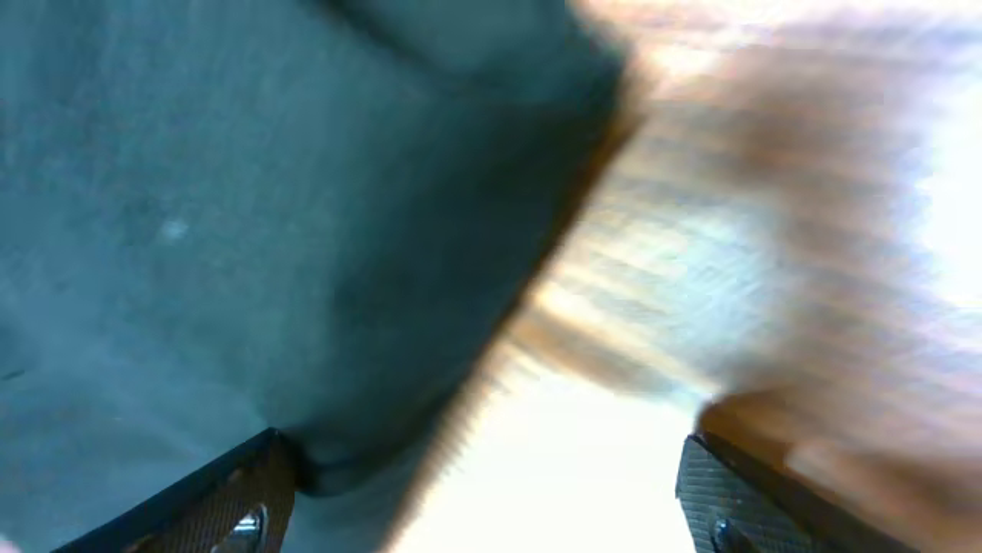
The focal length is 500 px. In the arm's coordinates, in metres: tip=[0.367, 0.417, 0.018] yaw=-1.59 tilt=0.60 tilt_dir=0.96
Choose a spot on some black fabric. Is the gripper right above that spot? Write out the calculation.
Black fabric: pixel (292, 163)
Spot straight below the gripper: (539, 413)
Error right in the picture ≈ -0.054 m
Error up in the picture ≈ 0.058 m
Picture right, in the arm's axes = (cos(yaw), sin(yaw)) = (cos(-1.59), sin(-1.59)) = (-0.019, -1.000)
Picture up, in the arm's axes = (-sin(yaw), cos(yaw)) = (1.000, -0.019)
Move = error right * picture right + error up * picture up = -0.054 * (-0.019, -1.000) + 0.058 * (1.000, -0.019) = (0.059, 0.053) m
New position = tip + move = (0.367, 0.417) + (0.059, 0.053) = (0.426, 0.470) m
Length of the move = sqrt(0.059^2 + 0.053^2) = 0.079 m
Lined up (within 0.02 m)? 0.079 >= 0.02, so no
